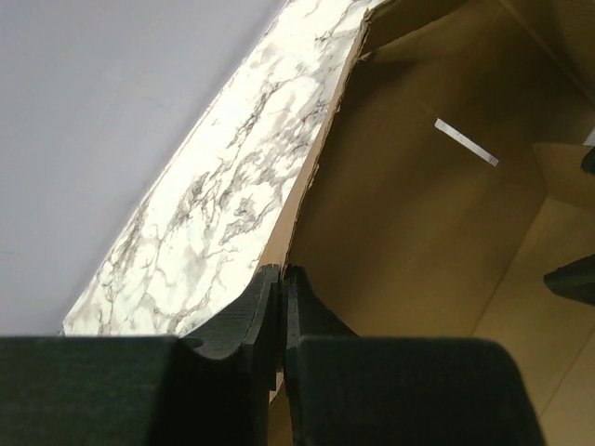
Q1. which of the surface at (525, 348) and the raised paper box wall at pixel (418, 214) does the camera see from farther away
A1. the surface at (525, 348)

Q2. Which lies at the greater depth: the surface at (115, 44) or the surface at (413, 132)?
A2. the surface at (115, 44)

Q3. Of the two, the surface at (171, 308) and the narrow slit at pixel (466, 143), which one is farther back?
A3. the surface at (171, 308)

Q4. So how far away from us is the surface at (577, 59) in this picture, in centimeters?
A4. 19.2 centimeters

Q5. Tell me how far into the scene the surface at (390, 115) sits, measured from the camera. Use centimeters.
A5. 18.1 centimeters

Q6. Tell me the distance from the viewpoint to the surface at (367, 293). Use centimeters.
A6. 21.0 centimeters

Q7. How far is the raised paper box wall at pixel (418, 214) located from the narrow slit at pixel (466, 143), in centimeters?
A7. 4.9 centimeters

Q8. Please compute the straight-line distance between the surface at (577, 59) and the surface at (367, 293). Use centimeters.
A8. 16.8 centimeters

